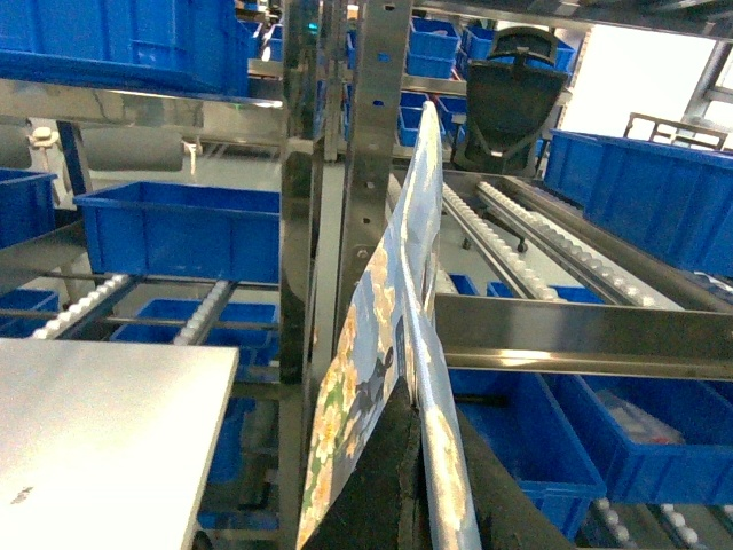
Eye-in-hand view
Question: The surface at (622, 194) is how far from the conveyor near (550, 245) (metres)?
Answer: Roughly 0.157 m.

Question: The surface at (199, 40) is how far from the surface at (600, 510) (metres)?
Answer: Roughly 1.098 m.

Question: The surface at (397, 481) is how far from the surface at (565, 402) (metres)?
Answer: Roughly 1.209 m.

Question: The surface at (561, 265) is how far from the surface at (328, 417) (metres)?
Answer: Roughly 0.763 m.

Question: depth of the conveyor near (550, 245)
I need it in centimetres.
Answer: About 91.6 cm from the camera.

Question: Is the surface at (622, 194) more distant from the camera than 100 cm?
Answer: No

